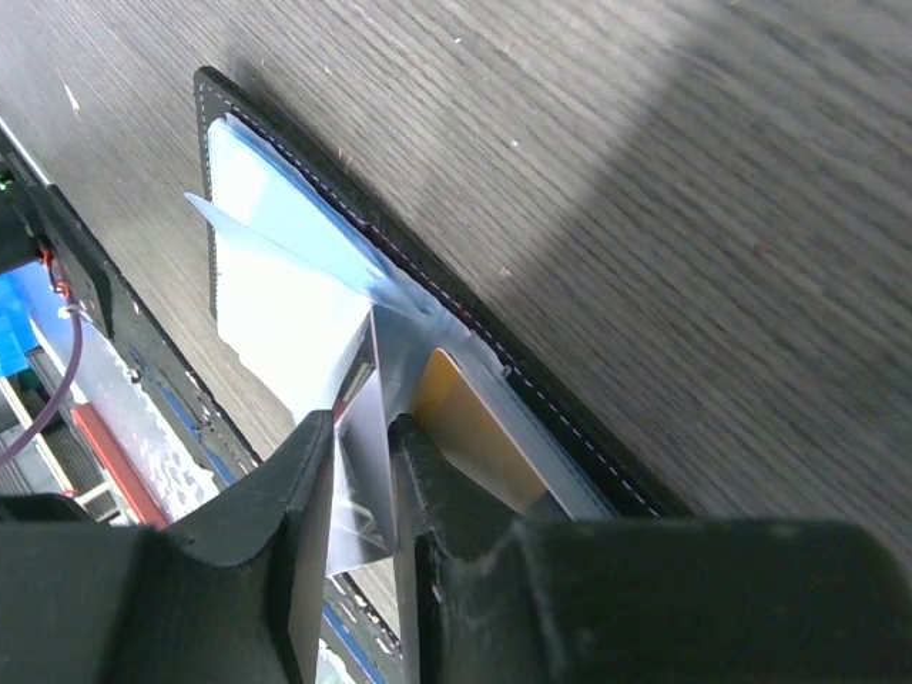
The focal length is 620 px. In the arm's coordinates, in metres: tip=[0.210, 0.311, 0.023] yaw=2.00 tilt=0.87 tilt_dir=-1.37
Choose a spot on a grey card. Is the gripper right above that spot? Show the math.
Grey card: pixel (371, 453)
Going straight down, the gripper lands at: (404, 394)
Error right in the picture ≈ 0.010 m (measured in the arm's xy plane; from this camera angle, the point appears left of the landing spot)
Error up in the picture ≈ 0.002 m
Picture right, in the arm's axes = (cos(yaw), sin(yaw)) = (cos(2.00), sin(2.00)) = (-0.416, 0.909)
Picture up, in the arm's axes = (-sin(yaw), cos(yaw)) = (-0.909, -0.416)
Move = error right × picture right + error up × picture up = 0.010 × (-0.416, 0.909) + 0.002 × (-0.909, -0.416) = (-0.006, 0.008) m
New position = tip + move = (0.210, 0.311) + (-0.006, 0.008) = (0.204, 0.319) m
Length of the move = √((-0.006)² + 0.008²) = 0.010 m
Lined up (within 0.02 m)? 0.010 < 0.02, so yes
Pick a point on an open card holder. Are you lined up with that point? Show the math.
Open card holder: pixel (465, 311)
Going straight down, the gripper lands at: (404, 394)
Error right in the picture ≈ 0.017 m
Error up in the picture ≈ 0.038 m
Picture right, in the arm's axes = (cos(yaw), sin(yaw)) = (cos(2.00), sin(2.00)) = (-0.416, 0.909)
Picture up, in the arm's axes = (-sin(yaw), cos(yaw)) = (-0.909, -0.416)
Move = error right × picture right + error up × picture up = 0.017 × (-0.416, 0.909) + 0.038 × (-0.909, -0.416) = (-0.042, 0.000) m
New position = tip + move = (0.210, 0.311) + (-0.042, 0.000) = (0.168, 0.311) m
Length of the move = √((-0.042)² + 0.000²) = 0.042 m
Lined up (within 0.02 m)? 0.042 ≥ 0.02, so no
